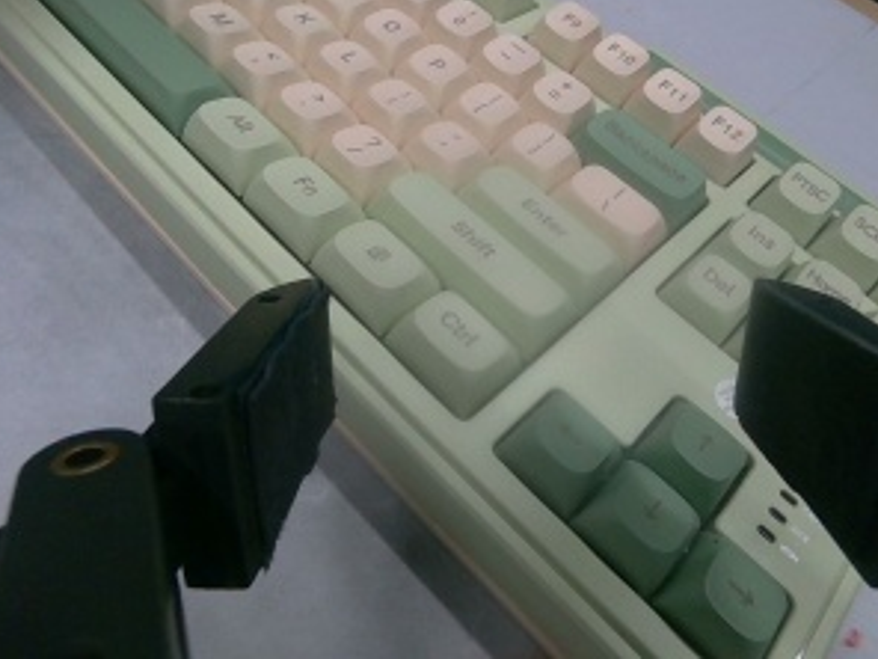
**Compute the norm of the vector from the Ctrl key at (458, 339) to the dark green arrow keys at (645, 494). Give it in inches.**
1.7 in

